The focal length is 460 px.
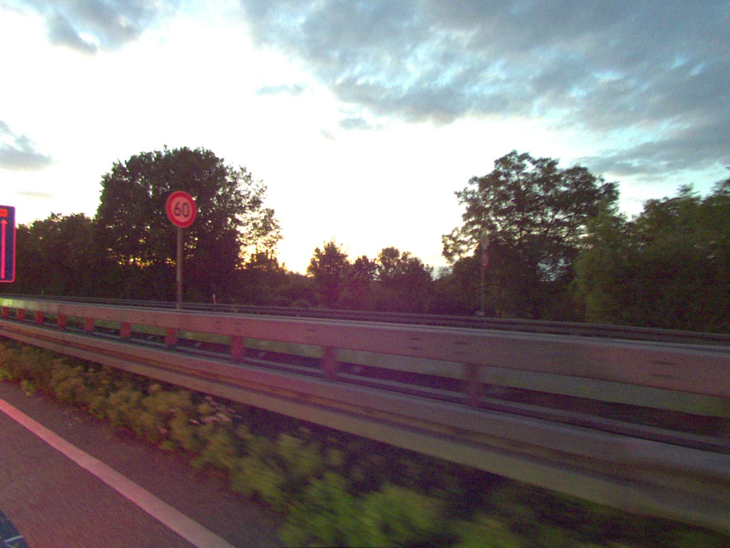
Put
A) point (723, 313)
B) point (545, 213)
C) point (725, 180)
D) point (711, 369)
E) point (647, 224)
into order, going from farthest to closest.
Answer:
point (647, 224)
point (545, 213)
point (725, 180)
point (723, 313)
point (711, 369)

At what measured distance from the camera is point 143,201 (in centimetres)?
3123

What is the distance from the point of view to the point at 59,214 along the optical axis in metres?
48.8

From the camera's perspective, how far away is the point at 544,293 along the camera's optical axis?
2935 centimetres

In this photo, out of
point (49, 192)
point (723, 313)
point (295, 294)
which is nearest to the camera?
point (723, 313)

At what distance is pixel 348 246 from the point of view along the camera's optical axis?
133 feet

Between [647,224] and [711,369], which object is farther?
[647,224]

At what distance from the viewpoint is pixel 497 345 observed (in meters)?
14.1

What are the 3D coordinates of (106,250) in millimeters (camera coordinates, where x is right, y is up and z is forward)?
(-23288, 2053, 39547)

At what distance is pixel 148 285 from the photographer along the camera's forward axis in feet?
121

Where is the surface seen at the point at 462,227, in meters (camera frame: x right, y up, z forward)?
(6.87, 3.17, 32.60)

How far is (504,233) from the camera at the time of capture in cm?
3004

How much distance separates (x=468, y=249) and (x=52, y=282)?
4619 centimetres

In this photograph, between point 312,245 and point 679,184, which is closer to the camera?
point 679,184

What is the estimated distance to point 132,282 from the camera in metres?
36.9

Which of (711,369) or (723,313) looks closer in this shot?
(711,369)

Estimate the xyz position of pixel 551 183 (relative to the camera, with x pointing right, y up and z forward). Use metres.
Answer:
(12.44, 5.91, 31.32)

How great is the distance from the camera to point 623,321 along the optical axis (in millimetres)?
16228

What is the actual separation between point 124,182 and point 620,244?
33.2 metres

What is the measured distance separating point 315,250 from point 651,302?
28.6 m

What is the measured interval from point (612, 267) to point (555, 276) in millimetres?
15131

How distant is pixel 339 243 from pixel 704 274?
94.6 feet

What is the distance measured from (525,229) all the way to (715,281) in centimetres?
1653
